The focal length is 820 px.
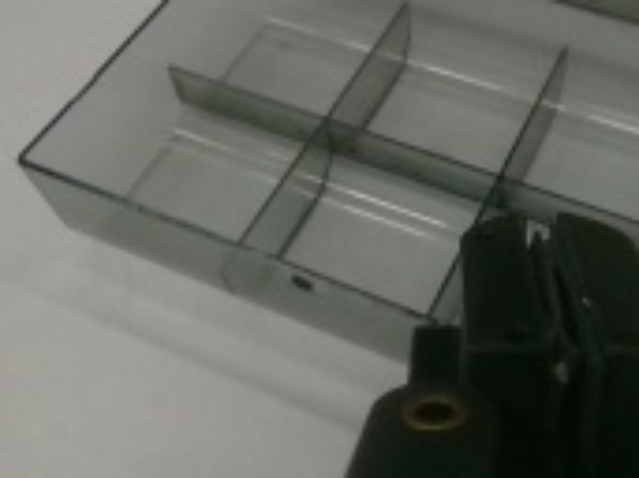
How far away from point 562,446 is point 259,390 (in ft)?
0.543

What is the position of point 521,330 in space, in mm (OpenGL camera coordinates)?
(20, -9, -80)

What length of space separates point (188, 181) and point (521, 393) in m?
0.218

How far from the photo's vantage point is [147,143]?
28.4cm

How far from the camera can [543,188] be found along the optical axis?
0.256 m

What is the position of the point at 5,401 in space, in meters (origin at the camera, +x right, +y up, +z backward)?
(-0.088, -0.047, -0.251)

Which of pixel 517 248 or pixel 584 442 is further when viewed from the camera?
pixel 517 248

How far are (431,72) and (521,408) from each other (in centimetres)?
22.7

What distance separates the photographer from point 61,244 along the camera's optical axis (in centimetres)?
27.9

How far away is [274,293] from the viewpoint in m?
0.232

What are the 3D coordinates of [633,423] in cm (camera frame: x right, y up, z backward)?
(3.0, -1.8, -7.4)

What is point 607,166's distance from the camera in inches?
10.18

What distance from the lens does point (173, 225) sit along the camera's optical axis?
0.730 ft

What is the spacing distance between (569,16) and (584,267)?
18.8cm

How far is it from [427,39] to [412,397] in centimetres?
23.3

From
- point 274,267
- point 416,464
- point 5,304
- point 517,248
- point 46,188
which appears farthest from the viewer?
point 5,304

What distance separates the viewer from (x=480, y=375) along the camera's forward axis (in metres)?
0.077

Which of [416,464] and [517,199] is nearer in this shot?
[416,464]

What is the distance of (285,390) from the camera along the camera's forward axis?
23.8cm

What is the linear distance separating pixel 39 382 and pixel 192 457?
0.054 m

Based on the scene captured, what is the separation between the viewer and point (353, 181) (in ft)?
0.886

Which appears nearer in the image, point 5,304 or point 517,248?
point 517,248

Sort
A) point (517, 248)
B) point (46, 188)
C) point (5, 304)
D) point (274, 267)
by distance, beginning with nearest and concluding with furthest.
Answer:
point (517, 248) → point (274, 267) → point (46, 188) → point (5, 304)
